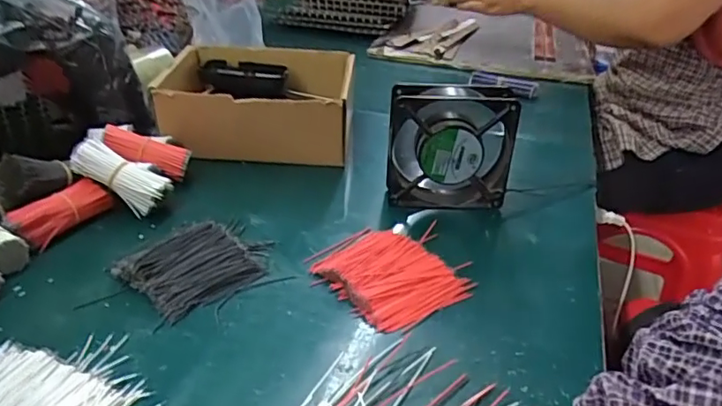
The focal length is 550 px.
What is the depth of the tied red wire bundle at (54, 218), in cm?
51.2
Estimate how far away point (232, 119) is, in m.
0.638
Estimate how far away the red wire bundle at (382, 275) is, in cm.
47.0
